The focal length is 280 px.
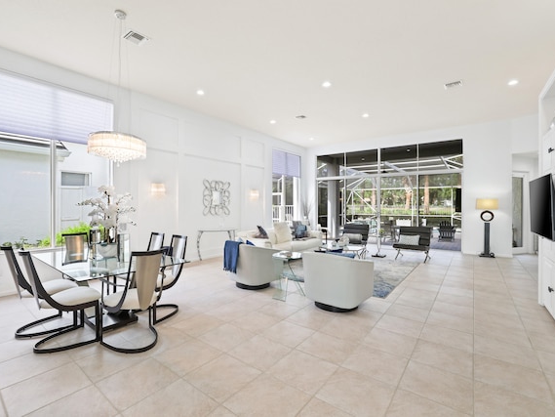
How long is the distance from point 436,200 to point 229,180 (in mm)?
5981

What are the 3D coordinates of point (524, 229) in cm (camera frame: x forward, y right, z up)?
(770, 662, -55)

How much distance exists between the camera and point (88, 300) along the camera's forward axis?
8.49 feet

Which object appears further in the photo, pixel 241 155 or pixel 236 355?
pixel 241 155

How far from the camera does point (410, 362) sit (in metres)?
2.35

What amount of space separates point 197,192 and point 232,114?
2.02m

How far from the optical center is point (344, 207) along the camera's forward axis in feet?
32.2

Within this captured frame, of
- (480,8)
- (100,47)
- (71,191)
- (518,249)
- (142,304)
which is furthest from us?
(518,249)

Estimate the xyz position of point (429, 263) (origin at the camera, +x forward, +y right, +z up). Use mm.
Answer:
(6356, 3392, -1220)

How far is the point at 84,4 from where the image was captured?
2972 mm

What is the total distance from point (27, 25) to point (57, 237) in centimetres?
294

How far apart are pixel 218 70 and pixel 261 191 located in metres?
4.23

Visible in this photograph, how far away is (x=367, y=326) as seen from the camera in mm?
3034

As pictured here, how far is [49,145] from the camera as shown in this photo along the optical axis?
445 centimetres

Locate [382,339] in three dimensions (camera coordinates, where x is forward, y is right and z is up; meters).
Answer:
(2.76, 1.02, -1.27)

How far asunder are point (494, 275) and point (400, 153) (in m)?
4.55

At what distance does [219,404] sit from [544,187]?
3.89 meters

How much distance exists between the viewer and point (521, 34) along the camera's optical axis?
357cm

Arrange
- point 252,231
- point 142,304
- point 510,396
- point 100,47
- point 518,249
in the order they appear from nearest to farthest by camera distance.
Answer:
point 510,396, point 142,304, point 100,47, point 252,231, point 518,249

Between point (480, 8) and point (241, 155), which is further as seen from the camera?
point (241, 155)

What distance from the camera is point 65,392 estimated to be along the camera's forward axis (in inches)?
75.9

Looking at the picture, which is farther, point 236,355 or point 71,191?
point 71,191

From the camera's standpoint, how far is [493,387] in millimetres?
2048
